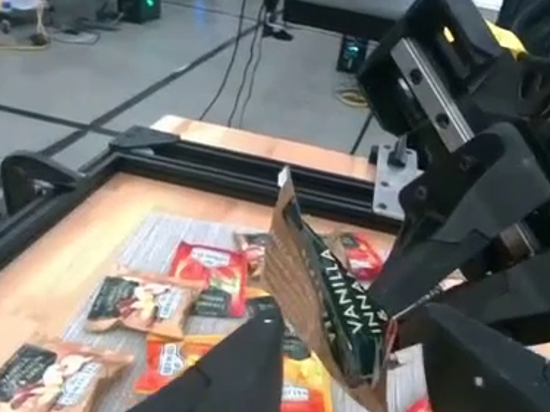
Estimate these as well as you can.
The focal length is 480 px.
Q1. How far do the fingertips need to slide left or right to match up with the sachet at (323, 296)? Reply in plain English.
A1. 0.5 centimeters to the left.

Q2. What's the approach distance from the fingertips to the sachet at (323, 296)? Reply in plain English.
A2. 2.9 centimeters.

